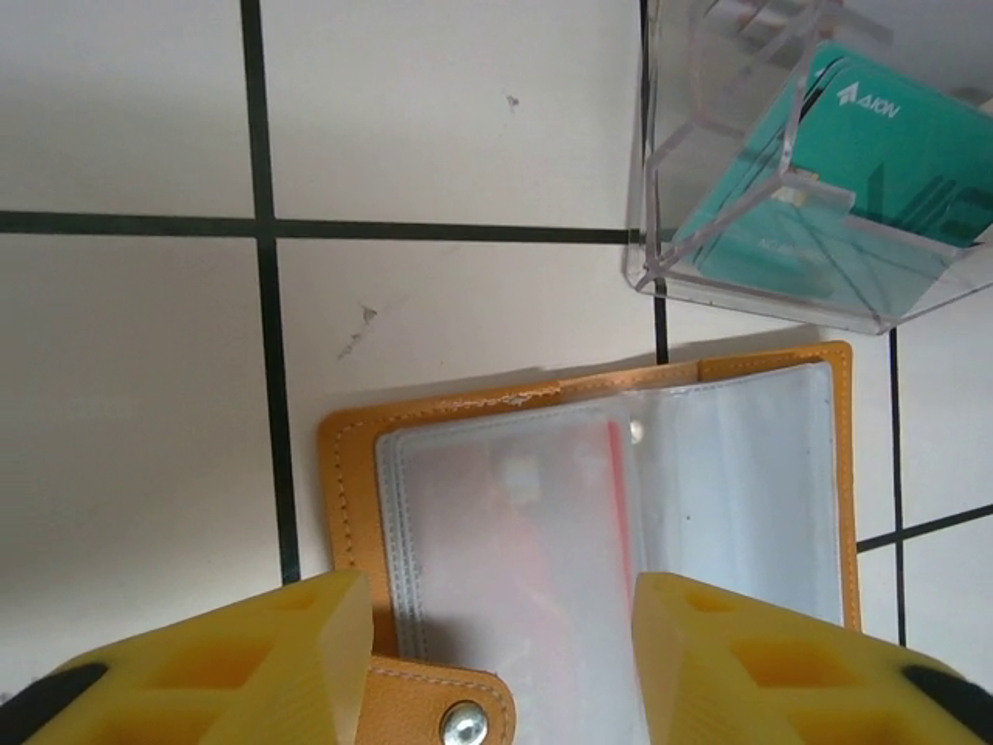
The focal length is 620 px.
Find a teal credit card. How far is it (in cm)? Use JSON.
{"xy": [880, 135], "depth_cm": 14.1}
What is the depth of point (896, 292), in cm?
17.8
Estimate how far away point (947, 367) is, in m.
0.221
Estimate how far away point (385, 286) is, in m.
0.135
